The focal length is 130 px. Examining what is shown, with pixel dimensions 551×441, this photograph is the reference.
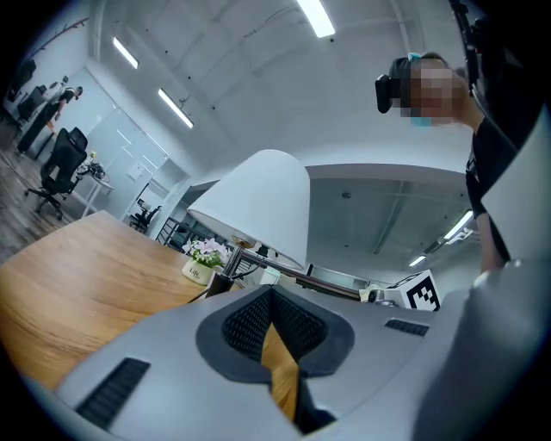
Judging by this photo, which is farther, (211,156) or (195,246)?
(211,156)

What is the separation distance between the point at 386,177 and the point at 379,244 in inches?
149.60

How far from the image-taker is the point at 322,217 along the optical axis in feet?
12.912

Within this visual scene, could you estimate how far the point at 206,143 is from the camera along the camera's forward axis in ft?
11.064

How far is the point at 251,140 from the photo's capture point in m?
3.035

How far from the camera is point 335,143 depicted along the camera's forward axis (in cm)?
165.4

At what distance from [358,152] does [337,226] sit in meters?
3.045

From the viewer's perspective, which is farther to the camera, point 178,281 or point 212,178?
point 212,178

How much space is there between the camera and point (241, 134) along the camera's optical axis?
295.5cm

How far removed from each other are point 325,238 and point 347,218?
1.654m

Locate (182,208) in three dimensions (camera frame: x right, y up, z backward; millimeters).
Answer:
(-4512, 632, -5562)

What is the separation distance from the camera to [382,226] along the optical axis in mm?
3146

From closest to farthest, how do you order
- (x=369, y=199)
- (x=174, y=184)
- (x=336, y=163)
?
1. (x=336, y=163)
2. (x=369, y=199)
3. (x=174, y=184)

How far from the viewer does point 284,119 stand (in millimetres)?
2278

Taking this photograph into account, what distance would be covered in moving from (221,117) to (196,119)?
0.773 meters

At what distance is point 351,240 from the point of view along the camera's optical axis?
4393 millimetres

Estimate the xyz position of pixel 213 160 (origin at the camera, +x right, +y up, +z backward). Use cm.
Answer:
(-201.4, 198.1, -381.4)

